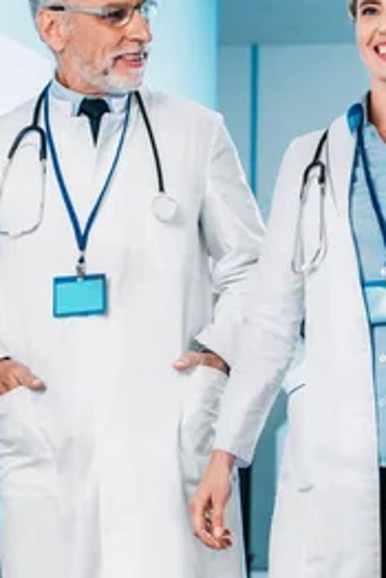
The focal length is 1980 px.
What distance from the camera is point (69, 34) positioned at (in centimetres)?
326

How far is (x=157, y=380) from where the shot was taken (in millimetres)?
3139

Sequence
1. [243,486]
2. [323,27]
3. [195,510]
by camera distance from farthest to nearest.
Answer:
1. [323,27]
2. [243,486]
3. [195,510]

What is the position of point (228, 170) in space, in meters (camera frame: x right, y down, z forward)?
(0.06, -0.19, 3.26)

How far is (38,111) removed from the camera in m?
3.31

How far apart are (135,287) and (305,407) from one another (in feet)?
1.18

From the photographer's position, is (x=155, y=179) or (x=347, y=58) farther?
(x=347, y=58)

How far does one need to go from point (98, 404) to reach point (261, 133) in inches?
335

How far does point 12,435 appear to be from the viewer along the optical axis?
3183 mm

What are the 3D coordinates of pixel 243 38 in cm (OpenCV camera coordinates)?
(29, -142, 1140)

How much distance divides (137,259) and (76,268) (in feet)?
0.33

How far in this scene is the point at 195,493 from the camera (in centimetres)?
307

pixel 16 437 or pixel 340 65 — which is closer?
pixel 16 437

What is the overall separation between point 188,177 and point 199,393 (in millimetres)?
359

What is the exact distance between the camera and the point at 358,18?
3.08 metres

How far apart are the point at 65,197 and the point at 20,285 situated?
16cm

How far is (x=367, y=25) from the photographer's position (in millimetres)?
3062

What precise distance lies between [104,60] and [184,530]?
30.5 inches

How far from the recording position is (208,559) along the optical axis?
10.3 feet

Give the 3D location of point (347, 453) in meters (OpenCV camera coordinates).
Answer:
(0.23, 0.25, 2.95)

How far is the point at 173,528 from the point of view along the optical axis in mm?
3089

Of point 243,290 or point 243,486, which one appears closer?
point 243,290

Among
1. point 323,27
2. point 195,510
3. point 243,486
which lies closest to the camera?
point 195,510
